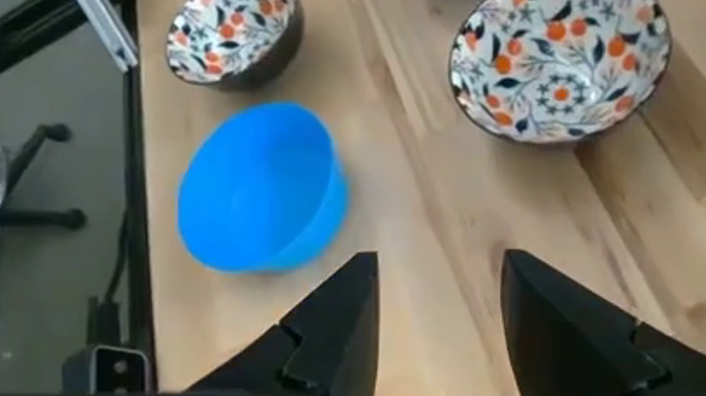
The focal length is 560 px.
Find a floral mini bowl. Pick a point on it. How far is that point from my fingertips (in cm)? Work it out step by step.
Where the fingertips would meet: at (447, 275), depth ≈ 10.9 cm
Floral mini bowl: at (561, 49), depth ≈ 36.2 cm
Ahead = object depth − fingertip depth = 36.2 − 10.9 = 25.3 cm
Right of the fingertips ≈ 9.8 cm
Down from the fingertips ≈ -10.3 cm
Straight-line distance = √(ahead² + right² + down²) = √(25.3² + 9.8² + (-10.3)²) = 29.0 cm
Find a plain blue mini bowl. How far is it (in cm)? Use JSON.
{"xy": [265, 187], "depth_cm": 42.0}
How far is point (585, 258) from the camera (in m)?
0.31
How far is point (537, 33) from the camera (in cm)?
36.3
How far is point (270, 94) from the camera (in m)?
0.47
